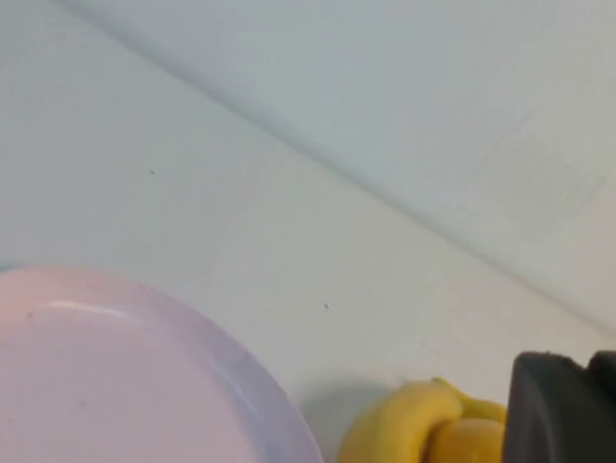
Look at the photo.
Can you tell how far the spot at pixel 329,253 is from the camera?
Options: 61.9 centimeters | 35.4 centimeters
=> 61.9 centimeters
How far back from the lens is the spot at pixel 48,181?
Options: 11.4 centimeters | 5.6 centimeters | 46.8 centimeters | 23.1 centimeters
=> 46.8 centimeters
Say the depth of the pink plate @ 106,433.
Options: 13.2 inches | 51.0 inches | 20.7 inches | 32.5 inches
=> 13.2 inches
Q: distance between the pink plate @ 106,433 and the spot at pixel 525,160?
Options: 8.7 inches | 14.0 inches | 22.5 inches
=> 22.5 inches
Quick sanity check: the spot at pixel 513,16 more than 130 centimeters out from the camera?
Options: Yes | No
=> No
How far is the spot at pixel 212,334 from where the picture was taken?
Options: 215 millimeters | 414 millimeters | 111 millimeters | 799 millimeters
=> 414 millimeters
